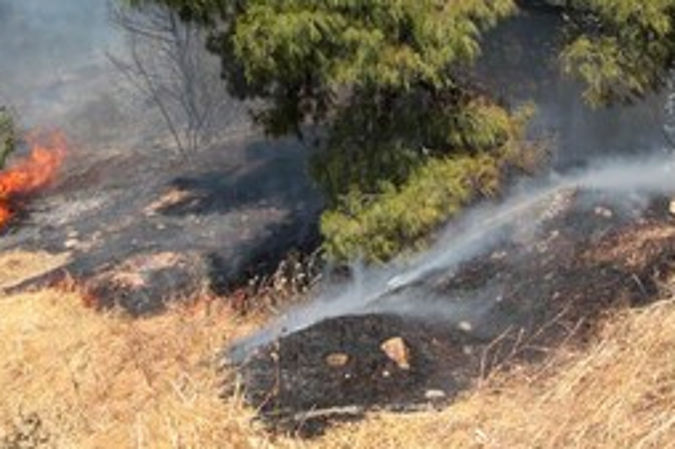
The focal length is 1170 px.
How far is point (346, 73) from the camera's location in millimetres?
6810

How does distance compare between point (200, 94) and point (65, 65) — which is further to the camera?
point (65, 65)

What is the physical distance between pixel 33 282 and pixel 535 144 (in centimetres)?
533

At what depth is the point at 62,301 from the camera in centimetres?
1047

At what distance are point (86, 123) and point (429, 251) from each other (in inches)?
507

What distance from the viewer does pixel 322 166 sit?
7.91 metres

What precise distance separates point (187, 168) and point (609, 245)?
855 cm

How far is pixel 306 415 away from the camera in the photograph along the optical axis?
523cm

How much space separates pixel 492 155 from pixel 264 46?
177 centimetres

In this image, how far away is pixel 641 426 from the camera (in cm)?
383

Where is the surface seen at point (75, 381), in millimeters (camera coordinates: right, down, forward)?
(-1734, 1028, 8058)

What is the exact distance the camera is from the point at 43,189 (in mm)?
15811

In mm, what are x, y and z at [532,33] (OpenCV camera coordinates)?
(1406, -1373, 8304)

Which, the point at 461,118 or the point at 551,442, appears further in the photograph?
the point at 461,118

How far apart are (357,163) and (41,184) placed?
9.34 metres

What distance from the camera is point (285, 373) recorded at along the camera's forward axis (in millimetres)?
5819

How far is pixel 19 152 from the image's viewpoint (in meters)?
17.7

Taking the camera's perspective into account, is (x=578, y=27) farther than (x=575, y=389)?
Yes

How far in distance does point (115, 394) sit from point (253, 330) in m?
1.21

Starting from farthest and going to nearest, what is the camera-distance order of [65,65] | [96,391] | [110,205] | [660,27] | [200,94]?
[65,65], [200,94], [110,205], [96,391], [660,27]

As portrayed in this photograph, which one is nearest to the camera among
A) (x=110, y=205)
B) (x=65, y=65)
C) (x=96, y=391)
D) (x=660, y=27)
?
(x=660, y=27)

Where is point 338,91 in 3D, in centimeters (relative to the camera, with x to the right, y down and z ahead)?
(1, -95, 839)

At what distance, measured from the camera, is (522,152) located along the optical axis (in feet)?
25.6
